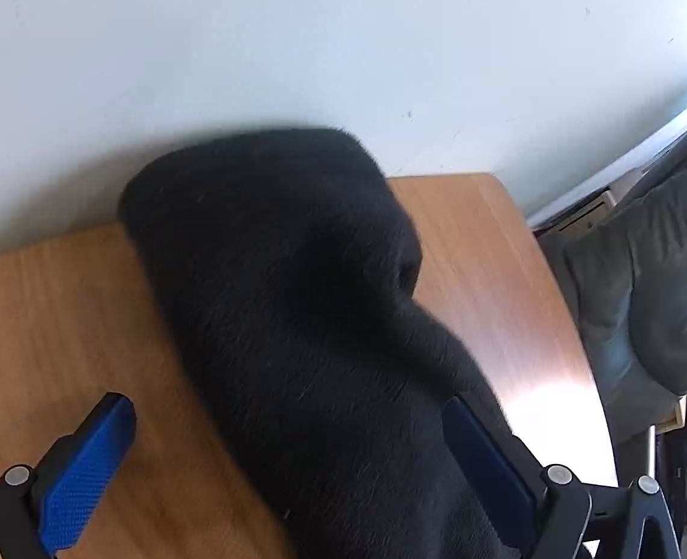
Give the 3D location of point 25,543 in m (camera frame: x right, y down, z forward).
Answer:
(-0.055, 0.048, 0.034)

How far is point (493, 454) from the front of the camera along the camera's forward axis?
3.30 inches

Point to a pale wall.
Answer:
(248,14)

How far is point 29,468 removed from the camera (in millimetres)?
55

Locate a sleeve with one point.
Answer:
[308, 326]

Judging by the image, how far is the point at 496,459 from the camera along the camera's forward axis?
0.268ft

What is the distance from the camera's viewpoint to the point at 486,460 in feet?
0.285

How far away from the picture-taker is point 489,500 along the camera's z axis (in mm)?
82

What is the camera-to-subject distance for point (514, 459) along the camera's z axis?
0.255 ft

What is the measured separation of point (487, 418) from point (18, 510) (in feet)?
0.391

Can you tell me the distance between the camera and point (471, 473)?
96 mm

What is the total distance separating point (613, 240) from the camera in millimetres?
544

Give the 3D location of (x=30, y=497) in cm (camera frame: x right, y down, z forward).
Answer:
(-6.5, 4.7, 4.7)
